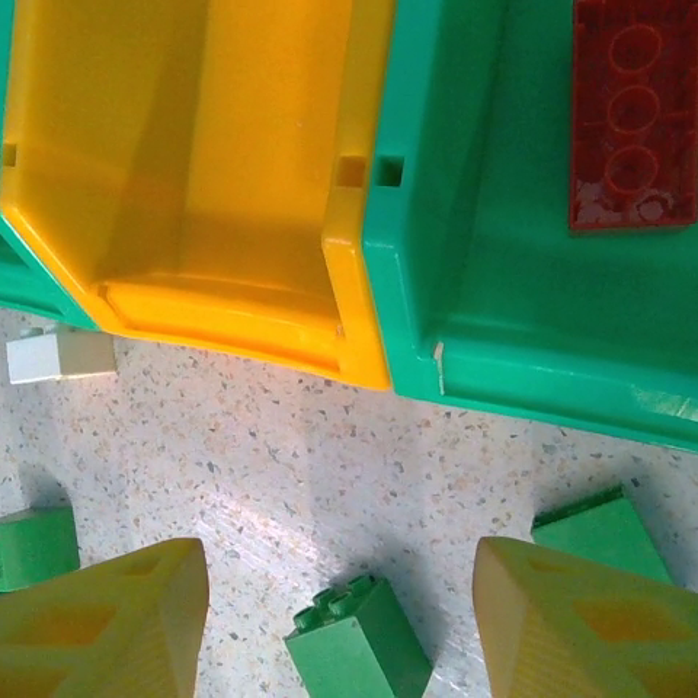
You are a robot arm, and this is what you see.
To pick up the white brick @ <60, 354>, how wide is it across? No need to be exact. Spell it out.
Twenty-two millimetres.
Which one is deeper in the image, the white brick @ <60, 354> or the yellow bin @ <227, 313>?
The white brick.
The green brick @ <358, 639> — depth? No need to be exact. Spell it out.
One hundred eighty-seven millimetres.
